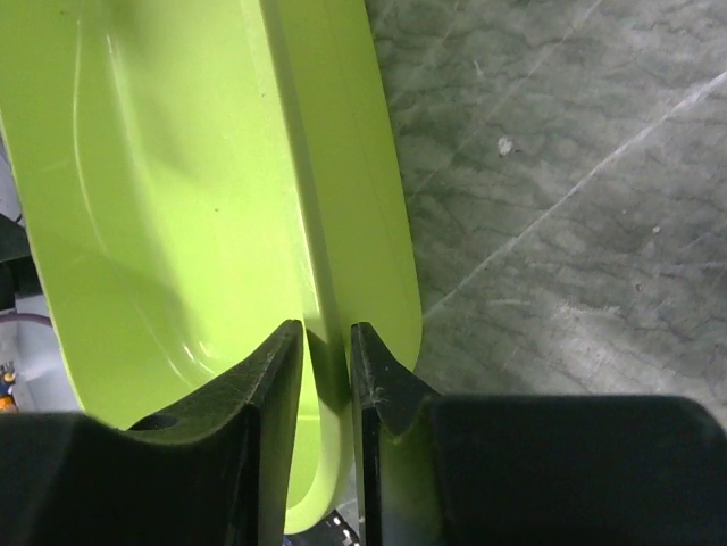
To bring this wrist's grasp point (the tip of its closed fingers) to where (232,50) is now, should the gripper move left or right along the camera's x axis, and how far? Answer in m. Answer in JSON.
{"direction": "left", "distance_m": 0.058}

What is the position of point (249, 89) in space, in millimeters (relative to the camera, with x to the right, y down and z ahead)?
(-60, -95, 253)

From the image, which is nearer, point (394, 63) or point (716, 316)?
point (716, 316)

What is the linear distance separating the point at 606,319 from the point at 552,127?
66 mm

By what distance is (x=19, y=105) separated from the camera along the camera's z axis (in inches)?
12.12

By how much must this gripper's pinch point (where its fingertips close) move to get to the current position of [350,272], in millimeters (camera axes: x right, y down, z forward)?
(7, -18, 5)

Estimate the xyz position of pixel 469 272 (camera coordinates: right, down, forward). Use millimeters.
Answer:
(42, 0, 196)

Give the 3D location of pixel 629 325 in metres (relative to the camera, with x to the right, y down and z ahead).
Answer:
(0.085, 0.017, 0.161)

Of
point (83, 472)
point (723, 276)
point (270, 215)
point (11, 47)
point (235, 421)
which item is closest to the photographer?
point (83, 472)

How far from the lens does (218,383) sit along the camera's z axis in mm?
94

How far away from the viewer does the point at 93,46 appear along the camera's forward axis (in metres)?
0.329

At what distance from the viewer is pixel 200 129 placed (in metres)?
0.291

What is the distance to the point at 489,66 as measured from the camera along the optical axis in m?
0.175

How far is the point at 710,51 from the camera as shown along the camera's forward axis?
0.134 m

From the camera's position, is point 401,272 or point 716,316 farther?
point 401,272

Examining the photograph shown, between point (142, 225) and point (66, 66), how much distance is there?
0.116m

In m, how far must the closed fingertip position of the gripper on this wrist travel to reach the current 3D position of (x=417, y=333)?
0.061

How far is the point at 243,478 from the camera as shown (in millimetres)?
68

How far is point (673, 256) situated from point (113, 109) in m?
0.346

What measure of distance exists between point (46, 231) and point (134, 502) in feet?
1.102

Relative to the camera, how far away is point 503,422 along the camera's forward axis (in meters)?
0.034

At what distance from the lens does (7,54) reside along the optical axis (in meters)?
0.300

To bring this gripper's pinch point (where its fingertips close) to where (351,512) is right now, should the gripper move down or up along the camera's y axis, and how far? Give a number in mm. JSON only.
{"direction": "down", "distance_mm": 116}

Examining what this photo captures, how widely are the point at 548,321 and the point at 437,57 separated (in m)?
0.106

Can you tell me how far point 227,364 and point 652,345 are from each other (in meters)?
0.248

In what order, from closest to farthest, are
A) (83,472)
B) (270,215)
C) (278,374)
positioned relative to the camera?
(83,472) < (278,374) < (270,215)

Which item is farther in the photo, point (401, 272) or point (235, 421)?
point (401, 272)
